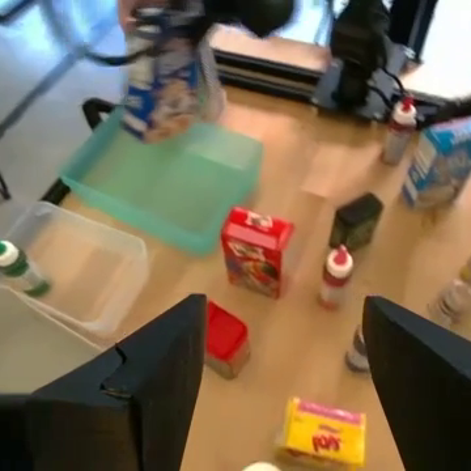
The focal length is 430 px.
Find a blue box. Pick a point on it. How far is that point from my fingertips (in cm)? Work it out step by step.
Where the fingertips would meet: pixel (283, 314), depth ≈ 11.0 cm
Blue box: pixel (454, 139), depth ≈ 51.9 cm
Ahead = object depth - fingertip depth = 51.9 - 11.0 = 40.9 cm
Right of the fingertips ≈ 24.9 cm
Down from the fingertips ≈ -14.3 cm
Straight-line distance = sqrt(ahead^2 + right^2 + down^2) = sqrt(40.9^2 + 24.9^2 + (-14.3)^2) = 50.0 cm
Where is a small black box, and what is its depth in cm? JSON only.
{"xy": [359, 215], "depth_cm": 52.1}
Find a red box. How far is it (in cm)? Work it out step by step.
Position in the image: (257, 234)
Edge pixels: (221, 241), (283, 260)
Apparent size = sqrt((283 - 221)^2 + (260 - 241)^2) = 65 px
Physical size ≈ 7.3 cm
Distance = focal length * physical size / apparent size = 430 * 7.3 / 65 = 48.3 cm
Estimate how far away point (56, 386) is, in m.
0.061
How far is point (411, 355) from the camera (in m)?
0.080
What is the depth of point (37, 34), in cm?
250.6
